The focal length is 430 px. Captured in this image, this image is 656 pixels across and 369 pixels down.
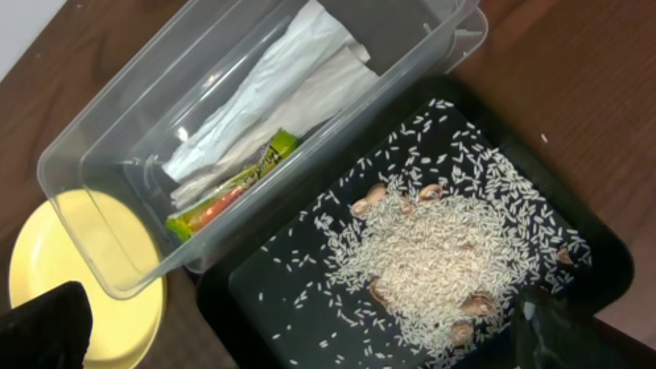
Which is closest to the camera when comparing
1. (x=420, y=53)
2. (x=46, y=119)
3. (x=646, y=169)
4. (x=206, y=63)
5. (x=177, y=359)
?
(x=420, y=53)

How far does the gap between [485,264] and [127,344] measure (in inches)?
13.14

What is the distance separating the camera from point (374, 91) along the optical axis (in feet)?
0.89

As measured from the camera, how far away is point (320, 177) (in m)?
0.36

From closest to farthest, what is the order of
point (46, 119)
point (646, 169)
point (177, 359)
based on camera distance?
point (646, 169), point (177, 359), point (46, 119)

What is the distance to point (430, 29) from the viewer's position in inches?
13.11

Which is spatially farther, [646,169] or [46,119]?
[46,119]

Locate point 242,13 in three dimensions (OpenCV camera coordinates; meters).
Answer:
(-0.068, -0.135, 0.328)

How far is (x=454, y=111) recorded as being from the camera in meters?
0.34

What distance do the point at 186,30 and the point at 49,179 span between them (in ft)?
0.51

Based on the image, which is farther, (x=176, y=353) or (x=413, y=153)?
(x=176, y=353)

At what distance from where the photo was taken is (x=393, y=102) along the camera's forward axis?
34.3 centimetres

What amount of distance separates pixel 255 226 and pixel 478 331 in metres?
0.20

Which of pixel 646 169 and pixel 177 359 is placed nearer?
pixel 646 169

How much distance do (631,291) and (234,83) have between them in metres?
0.34

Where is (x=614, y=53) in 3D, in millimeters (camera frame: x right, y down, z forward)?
(199, -92, 308)

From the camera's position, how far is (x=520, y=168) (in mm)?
325

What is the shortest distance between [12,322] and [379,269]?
300 mm

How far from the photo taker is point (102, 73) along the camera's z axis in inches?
16.40

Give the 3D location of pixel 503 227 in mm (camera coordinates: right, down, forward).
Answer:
(129, 31, 328)

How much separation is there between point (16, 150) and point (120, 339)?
9.41 inches

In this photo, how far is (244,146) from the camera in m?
0.36

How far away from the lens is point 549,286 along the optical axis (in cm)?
32.2
